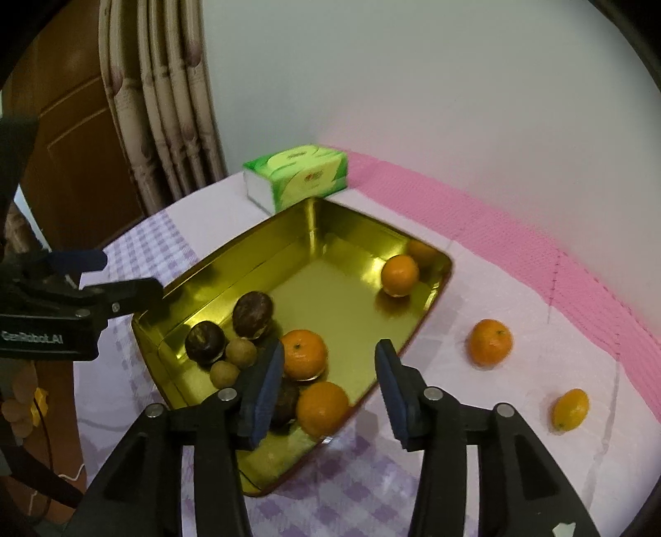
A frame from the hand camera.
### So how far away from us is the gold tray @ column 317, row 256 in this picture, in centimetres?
~27.5 centimetres

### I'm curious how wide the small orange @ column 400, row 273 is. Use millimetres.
~35 millimetres

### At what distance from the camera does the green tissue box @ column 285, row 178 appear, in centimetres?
~30.3 centimetres

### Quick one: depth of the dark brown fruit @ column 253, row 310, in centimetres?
~19.4 centimetres

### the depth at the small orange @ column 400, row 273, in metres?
~0.217 metres

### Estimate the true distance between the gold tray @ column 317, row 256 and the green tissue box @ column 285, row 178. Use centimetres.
~11.6 centimetres

